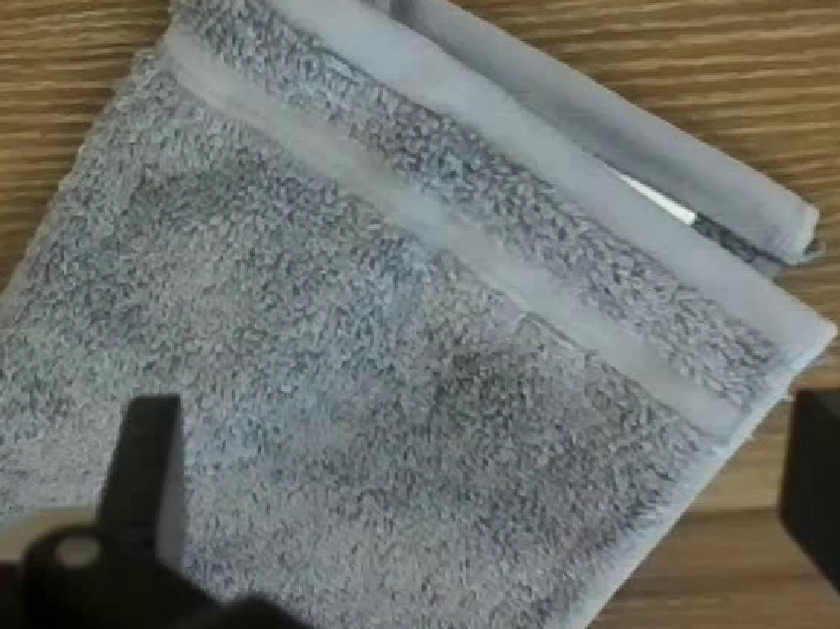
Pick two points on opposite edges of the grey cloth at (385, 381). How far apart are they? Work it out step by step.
Actual size ≈ 17.7 cm
Endpoints: (92, 133), (621, 581)
Size in pixels = √((621 - 92)² + (581 - 133)²) = 693 px
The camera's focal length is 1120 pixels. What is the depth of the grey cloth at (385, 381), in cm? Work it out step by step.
Depth = focal length · actual size / size in pixels = 1120 · 17.7 / 693 = 28.6 cm
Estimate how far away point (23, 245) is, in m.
0.29
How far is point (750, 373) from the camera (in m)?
0.27
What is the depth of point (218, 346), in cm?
28.6
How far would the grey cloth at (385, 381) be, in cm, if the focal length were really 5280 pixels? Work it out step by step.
Depth = focal length · actual size / size in pixels = 5280 · 17.7 / 693 = 134.9 cm
